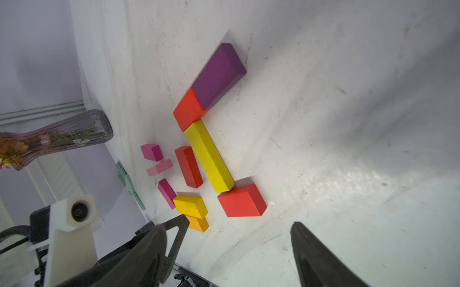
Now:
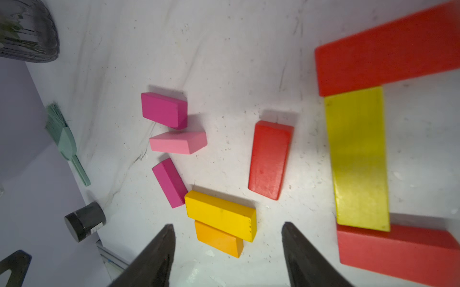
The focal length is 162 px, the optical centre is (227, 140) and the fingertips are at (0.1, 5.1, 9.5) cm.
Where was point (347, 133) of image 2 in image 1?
[196, 145]
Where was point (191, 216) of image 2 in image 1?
[179, 212]
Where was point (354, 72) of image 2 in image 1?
[185, 118]
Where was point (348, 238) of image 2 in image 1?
[222, 200]
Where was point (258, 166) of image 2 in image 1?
[184, 171]
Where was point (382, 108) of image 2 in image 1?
[205, 129]
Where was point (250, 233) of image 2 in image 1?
[199, 213]
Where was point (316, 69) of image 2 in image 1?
[176, 120]
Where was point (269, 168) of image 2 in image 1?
[187, 171]
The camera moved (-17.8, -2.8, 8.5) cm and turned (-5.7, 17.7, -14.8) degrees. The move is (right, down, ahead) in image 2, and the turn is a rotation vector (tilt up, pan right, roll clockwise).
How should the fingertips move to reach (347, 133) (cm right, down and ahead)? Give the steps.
Same point in image 1: (196, 145)
Lens distortion: small
Corrected for the turn = (196, 145) rotated by (5.7, -17.7, 14.8) degrees = (141, 112)
Disparity in x = 141 - 347 = -206 px
Pixels from centre = 141 - 227 = -86 px
Depth = (focal length * move right - pixels from centre * move ahead) / disparity = (162 * (-17.8) - (-86) * 8.5) / (-206) = (-2883.6 - (-731)) / (-206) = -2152.6 / (-206) = 10.4 cm
Right of the camera = (x - centre x) * depth / focal length = (347 - 227) * 10.4 / 162 = 7.7 cm
Down from the camera = (y - centre y) * depth / focal length = (133 - 140) * 10.4 / 162 = -0.4 cm
Offset = (right, down, depth) - fingertips = (7.7, -0.4, 10.4) - (0.1, 5.1, 9.5) = (7.6, -5.5, 0.9) cm
Between the fingers? no
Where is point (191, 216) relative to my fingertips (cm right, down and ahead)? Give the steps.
Same point in image 1: (179, 212)
Lens distortion: small
Corrected for the turn = (179, 212) rotated by (5.7, -17.7, 14.8) degrees = (102, 181)
Disparity in x = 102 - 191 = -89 px
Pixels from centre = 102 - 227 = -125 px
Depth = (focal length * move right - pixels from centre * move ahead) / disparity = (162 * (-17.8) - (-125) * 8.5) / (-89) = (-2883.6 - (-1062.5)) / (-89) = -1821.1 / (-89) = 20.5 cm
Right of the camera: about -4.5 cm
Down from the camera: about 9.0 cm
Offset = (right, down, depth) - fingertips = (-4.5, 9.0, 20.5) - (0.1, 5.1, 9.5) = (-4.6, 3.9, 11.0) cm
Between the fingers? no
